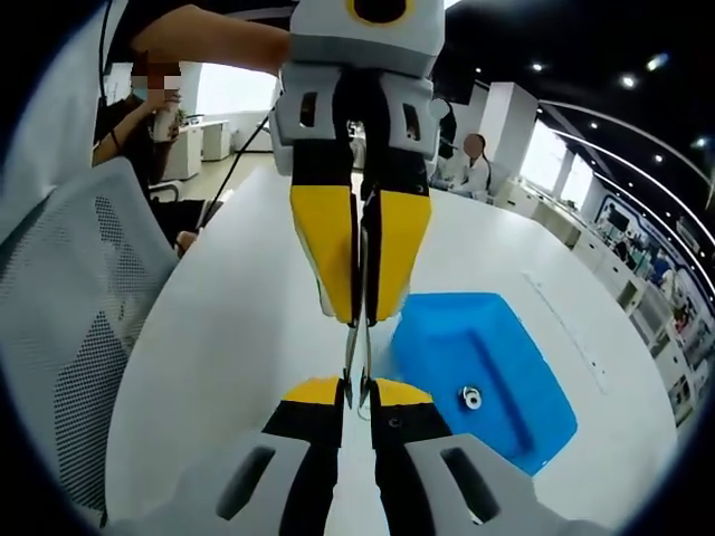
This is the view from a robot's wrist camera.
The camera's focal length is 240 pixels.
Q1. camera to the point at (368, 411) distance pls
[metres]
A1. 0.155 metres, roughly.

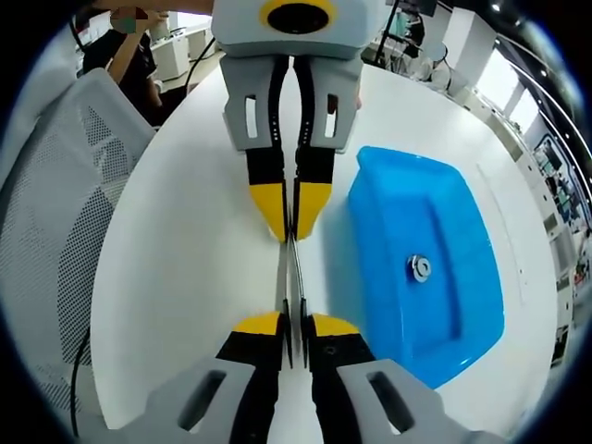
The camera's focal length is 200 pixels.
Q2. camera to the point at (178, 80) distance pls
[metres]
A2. 1.893 metres, roughly.

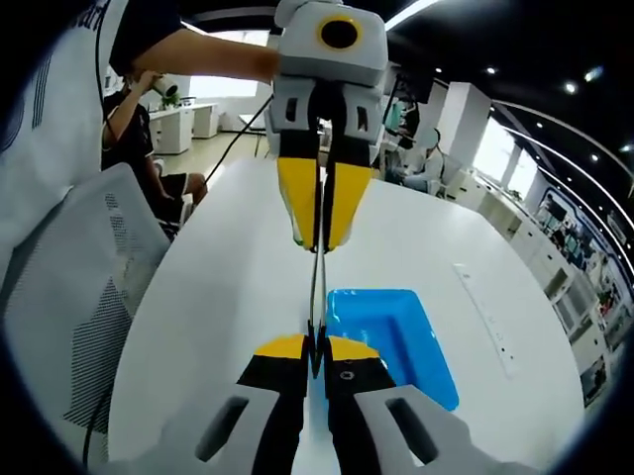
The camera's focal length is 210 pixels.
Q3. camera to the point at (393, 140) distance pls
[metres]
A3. 2.030 metres, roughly.

